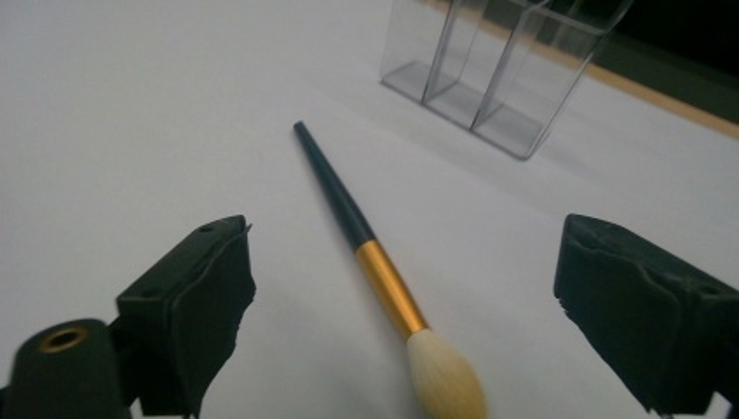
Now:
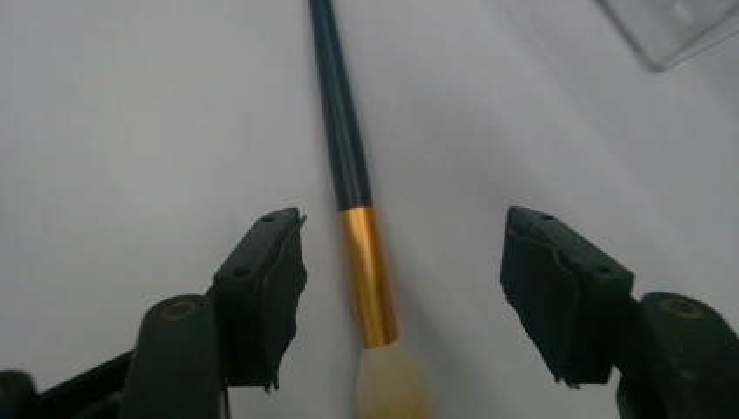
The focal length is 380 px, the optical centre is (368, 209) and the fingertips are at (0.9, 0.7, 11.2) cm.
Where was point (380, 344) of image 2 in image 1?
[420, 329]
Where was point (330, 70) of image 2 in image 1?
[326, 174]
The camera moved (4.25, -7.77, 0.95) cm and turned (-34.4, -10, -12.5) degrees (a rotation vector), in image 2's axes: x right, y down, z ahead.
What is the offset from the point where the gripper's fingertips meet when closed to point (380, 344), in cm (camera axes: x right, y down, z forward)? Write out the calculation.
In image 1: (420, 329)
Lens distortion: small
Corrected for the turn = (420, 329) rotated by (34.4, 10, 12.5) degrees = (488, 112)
Parallax in y = 112 − 344 = -232 px
Pixels from centre = 112 − 209 = -97 px
Depth = (focal length × move down − pixels from centre × move ahead) ÷ parallax = (380 × (-7.77) − (-97) × 0.95) ÷ (-232) = (-2952.6 − (-92.15)) ÷ (-232) = -2860.45 ÷ (-232) = 12.3 cm
Right of the camera = (x − centre x) × depth ÷ focal length = (380 − 368) × 12.3 ÷ 380 = 0.4 cm
Down from the camera = (y − centre y) × depth ÷ focal length = (344 − 209) × 12.3 ÷ 380 = 4.4 cm
From the fingertips = (right, down, depth) − fingertips = (0.4, 4.4, 12.3) − (0.9, 0.7, 11.2) = (-0.5, 3.7, 1.1) cm
Between the fingers? no
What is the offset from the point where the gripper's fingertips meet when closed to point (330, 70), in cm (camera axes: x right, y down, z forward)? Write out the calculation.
In image 1: (326, 174)
Lens distortion: small
Corrected for the turn = (326, 174) rotated by (34.4, 10, 12.5) degrees = (434, -108)
Parallax in y = -108 − 70 = -178 px
Pixels from centre = -108 − 209 = -317 px
Depth = (focal length × move down − pixels from centre × move ahead) ÷ parallax = (380 × (-7.77) − (-317) × 0.95) ÷ (-178) = (-2952.6 − (-301.15)) ÷ (-178) = -2651.45 ÷ (-178) = 14.9 cm
Right of the camera = (x − centre x) × depth ÷ focal length = (330 − 368) × 14.9 ÷ 380 = -1.5 cm
Down from the camera = (y − centre y) × depth ÷ focal length = (70 − 209) × 14.9 ÷ 380 = -5.5 cm
From the fingertips = (right, down, depth) − fingertips = (-1.5, -5.5, 14.9) − (0.9, 0.7, 11.2) = (-2.4, -6.2, 3.7) cm
Between the fingers? no
